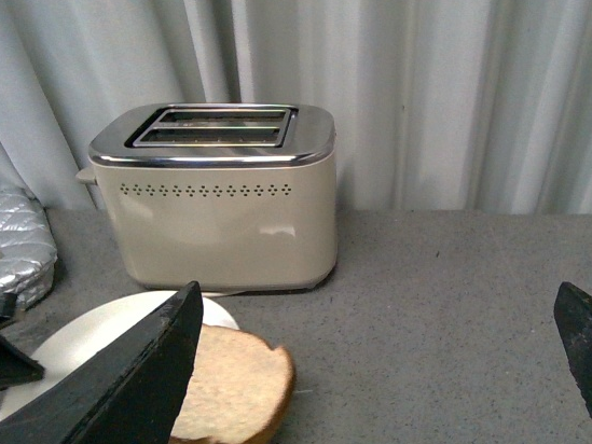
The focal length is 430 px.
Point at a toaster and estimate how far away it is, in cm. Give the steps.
Position in the image: (220, 191)
Edges: (104, 197), (334, 197)
Apparent span = 334 − 104 = 230 px
True span ≈ 23.5 cm
Distance = focal length × true span / apparent span = 430 × 23.5 / 230 = 43.9 cm
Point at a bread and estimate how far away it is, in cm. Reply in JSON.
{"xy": [237, 399], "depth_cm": 31.3}
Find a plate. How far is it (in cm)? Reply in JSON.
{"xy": [100, 325], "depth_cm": 44.4}
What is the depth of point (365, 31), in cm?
54.2
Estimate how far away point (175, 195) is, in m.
0.421
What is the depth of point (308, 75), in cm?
61.8
